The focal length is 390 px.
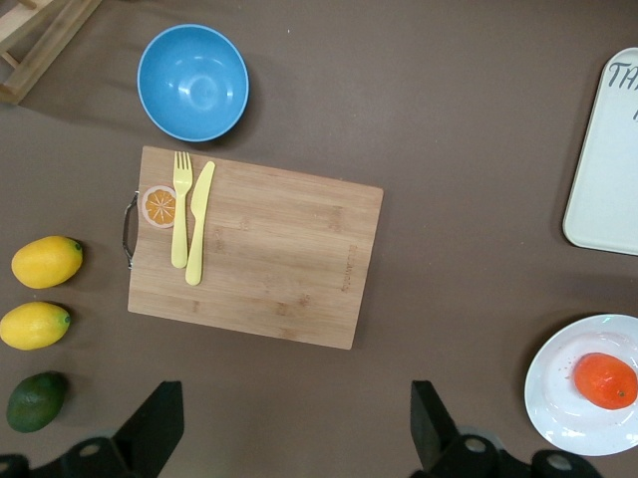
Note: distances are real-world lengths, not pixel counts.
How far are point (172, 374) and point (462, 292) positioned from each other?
45.2 centimetres

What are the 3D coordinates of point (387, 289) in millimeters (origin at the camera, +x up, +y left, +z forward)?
(-67, -95, 563)

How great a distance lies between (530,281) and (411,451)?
1.063 feet

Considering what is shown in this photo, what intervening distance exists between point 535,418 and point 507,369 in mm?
81

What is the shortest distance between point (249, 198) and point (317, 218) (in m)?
0.096

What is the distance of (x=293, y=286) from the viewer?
54.8 cm

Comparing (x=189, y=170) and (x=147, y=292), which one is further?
(x=147, y=292)

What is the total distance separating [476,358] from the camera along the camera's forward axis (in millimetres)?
582

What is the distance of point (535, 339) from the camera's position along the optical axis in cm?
57.7

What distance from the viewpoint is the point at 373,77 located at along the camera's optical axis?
51.2cm

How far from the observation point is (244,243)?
536 mm

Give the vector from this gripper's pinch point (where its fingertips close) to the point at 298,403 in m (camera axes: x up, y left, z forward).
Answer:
(-0.186, 0.026, 0.430)

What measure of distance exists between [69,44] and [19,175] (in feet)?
0.634

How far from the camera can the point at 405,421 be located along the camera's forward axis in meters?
0.600

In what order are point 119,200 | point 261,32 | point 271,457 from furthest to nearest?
point 271,457
point 119,200
point 261,32

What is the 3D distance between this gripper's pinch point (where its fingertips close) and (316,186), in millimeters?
385

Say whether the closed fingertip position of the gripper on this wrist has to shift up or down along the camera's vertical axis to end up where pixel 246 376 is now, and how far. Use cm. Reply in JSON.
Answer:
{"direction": "down", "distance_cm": 14.2}

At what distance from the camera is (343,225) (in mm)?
532

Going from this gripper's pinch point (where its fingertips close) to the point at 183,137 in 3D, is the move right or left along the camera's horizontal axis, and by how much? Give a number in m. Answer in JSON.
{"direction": "left", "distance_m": 0.164}

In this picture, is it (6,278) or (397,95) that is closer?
(397,95)

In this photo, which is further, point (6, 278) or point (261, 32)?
point (6, 278)

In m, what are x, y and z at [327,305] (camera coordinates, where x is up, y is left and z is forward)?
(-0.088, -0.008, 0.552)

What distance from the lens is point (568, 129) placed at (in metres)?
0.524

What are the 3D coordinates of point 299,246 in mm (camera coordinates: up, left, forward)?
(-4, 31, 537)

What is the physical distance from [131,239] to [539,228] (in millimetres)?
584

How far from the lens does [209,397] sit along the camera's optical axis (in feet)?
1.947

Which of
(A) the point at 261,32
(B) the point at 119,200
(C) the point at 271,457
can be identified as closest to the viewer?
(A) the point at 261,32
